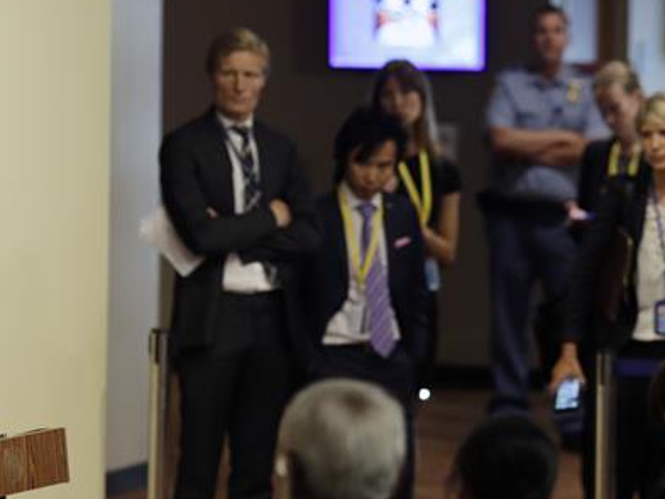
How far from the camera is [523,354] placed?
1771cm

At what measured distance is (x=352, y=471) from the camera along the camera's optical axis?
4.93 meters

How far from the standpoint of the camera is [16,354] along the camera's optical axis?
1104 centimetres

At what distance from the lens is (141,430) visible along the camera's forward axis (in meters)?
16.8

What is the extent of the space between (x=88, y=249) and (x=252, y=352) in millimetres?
654

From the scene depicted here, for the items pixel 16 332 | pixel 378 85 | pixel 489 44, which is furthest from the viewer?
pixel 489 44

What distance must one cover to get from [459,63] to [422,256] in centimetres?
898

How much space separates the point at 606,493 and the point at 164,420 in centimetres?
132

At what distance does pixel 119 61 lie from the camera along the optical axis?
15.3 metres

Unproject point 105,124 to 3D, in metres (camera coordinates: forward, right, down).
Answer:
(11.48, -0.66, -0.36)

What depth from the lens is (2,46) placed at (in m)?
10.9

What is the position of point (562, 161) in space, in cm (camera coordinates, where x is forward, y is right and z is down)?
(1807, 105, -40)

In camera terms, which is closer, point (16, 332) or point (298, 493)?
point (298, 493)

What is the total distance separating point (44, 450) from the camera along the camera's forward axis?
25.0ft

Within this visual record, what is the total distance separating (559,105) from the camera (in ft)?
60.1

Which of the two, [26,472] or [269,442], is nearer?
[26,472]

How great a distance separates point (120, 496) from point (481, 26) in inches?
216

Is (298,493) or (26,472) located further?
(26,472)

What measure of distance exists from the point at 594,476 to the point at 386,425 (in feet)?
22.2

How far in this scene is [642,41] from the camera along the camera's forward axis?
22.0 metres

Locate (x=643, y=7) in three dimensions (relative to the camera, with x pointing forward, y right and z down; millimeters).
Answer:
(22077, 1730, -1345)

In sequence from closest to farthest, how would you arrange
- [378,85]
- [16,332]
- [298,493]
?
[298,493] < [16,332] < [378,85]

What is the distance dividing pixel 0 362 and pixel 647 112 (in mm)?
2090
